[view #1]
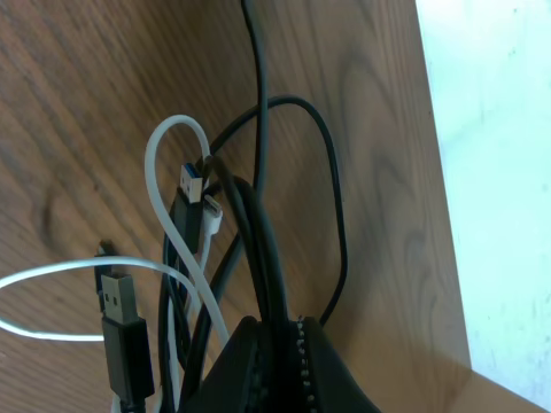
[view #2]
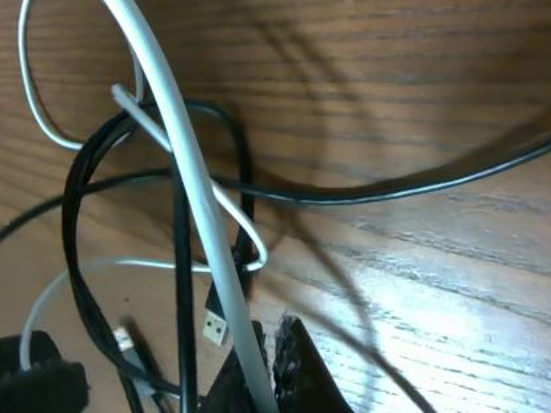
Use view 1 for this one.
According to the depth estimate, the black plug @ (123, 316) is 15.1 centimetres from the camera.
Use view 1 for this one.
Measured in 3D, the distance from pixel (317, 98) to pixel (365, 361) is 34.0 centimetres.
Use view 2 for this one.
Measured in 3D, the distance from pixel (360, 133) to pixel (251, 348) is 10.1 centimetres.
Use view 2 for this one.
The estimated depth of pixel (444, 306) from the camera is 15.3 centimetres.
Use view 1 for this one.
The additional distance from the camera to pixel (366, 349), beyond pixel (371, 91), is 12.7 centimetres.
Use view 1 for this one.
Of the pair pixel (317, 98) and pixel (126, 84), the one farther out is pixel (317, 98).
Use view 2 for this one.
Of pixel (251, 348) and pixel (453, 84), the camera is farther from pixel (453, 84).
